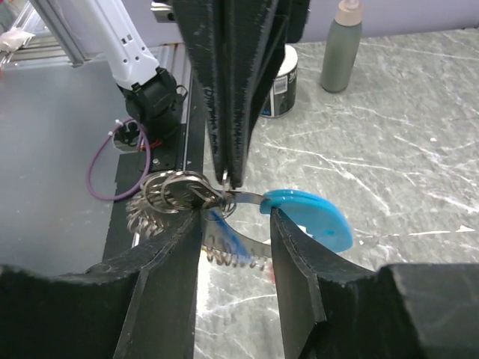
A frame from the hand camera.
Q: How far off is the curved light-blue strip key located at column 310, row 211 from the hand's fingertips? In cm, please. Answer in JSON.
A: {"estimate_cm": 4.0}
